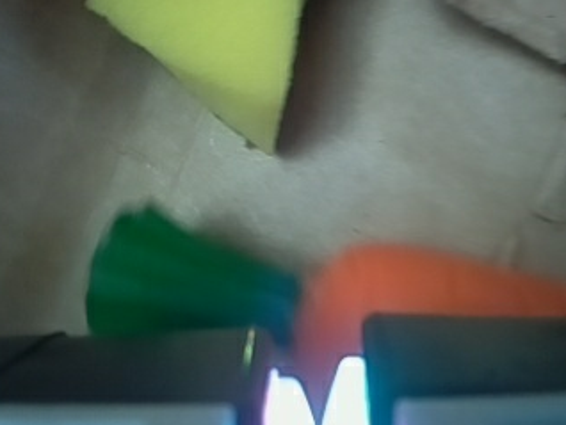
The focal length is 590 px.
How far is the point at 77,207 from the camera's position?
0.114 meters

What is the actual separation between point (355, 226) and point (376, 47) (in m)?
0.034

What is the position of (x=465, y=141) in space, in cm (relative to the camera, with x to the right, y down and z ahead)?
(3.3, -1.3, 10.5)

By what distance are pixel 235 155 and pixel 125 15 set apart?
0.034 metres

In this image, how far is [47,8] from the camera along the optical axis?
10.3 centimetres

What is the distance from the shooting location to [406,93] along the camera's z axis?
10.7cm

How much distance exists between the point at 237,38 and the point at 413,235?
4.7cm

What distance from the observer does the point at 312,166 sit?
4.35 inches

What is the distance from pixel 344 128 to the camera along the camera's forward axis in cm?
11.0

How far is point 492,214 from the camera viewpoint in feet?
0.340

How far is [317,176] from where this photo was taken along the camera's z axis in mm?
110

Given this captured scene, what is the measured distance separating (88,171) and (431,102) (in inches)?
2.62

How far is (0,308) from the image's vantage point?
4.38 inches

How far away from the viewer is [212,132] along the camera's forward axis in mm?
115

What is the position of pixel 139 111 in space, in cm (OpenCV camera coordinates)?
(-2.8, -2.0, 11.6)

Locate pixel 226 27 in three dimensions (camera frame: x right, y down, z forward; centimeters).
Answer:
(-0.9, -2.9, 9.2)

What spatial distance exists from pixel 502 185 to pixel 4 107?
90 mm

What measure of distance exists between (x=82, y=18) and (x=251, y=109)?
0.039m
